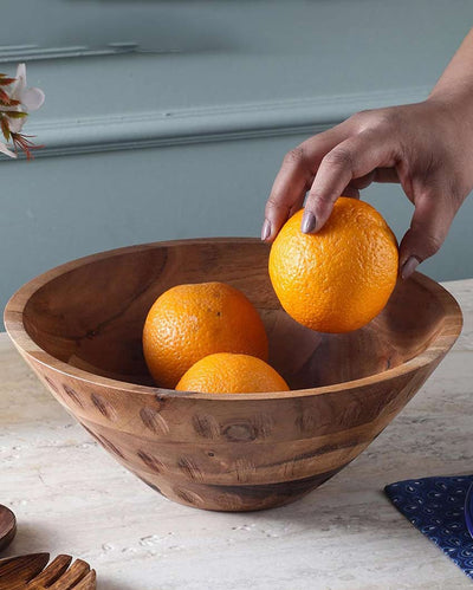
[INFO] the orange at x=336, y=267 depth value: 0.760 m.
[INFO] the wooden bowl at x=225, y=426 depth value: 0.679 m.
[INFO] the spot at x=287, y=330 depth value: 0.907 m.
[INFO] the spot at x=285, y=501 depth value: 0.755 m.
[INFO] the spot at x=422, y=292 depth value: 0.833 m.
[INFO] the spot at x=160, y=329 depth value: 0.816 m.
